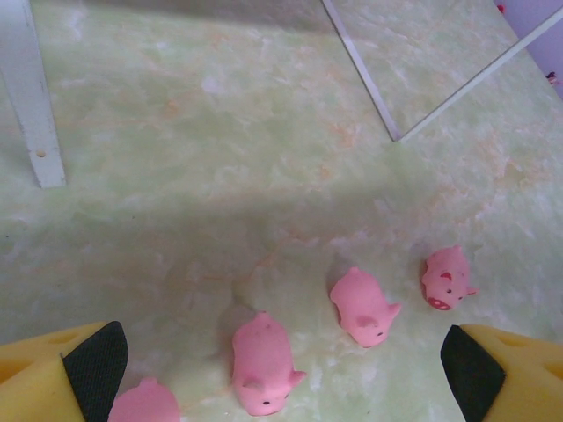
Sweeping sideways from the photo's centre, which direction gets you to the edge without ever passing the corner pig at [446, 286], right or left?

Left

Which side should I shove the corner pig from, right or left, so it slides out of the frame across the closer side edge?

Left

